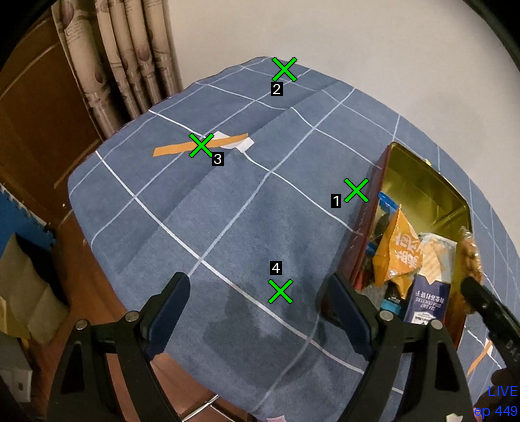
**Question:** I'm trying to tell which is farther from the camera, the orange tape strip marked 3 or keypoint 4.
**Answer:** The orange tape strip marked 3

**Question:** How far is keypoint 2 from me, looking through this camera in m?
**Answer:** About 0.379 m

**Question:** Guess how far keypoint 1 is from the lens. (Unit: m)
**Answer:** About 0.229 m

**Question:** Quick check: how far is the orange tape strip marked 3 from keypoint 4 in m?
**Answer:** About 0.206 m

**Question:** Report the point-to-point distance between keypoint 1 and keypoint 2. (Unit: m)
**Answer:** About 0.363 m

